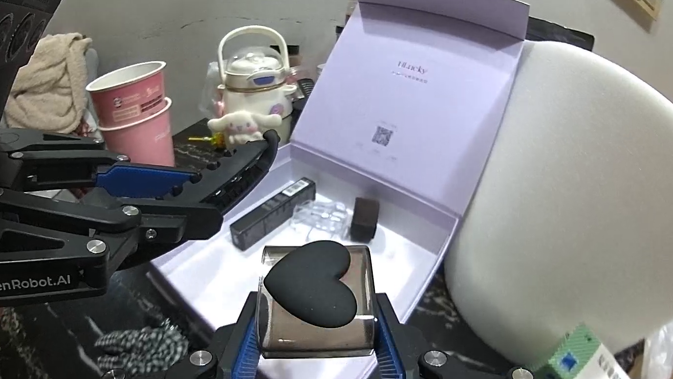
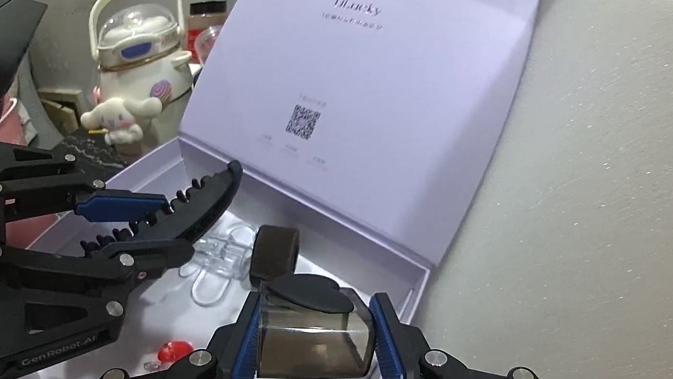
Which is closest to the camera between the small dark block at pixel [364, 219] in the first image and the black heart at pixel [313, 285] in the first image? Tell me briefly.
The black heart.

